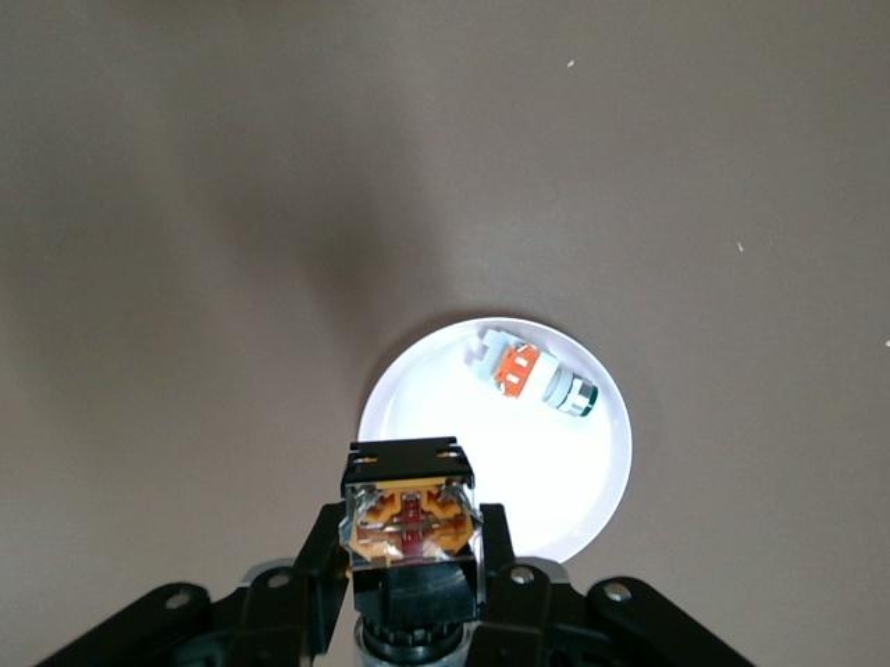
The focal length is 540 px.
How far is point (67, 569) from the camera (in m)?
0.385
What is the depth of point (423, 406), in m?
0.368
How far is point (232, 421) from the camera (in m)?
0.373
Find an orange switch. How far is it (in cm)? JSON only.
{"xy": [413, 525], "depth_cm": 13.7}
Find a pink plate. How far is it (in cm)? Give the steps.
Position in the image: (556, 480)
Edges: (408, 347), (619, 500)
Span in pixels = sqrt((619 - 408)**2 + (500 - 347)**2) = 261 px
Real span ~ 17.8 cm
Distance = focal length * real span / span in pixels = 540 * 17.8 / 261 = 36.8 cm
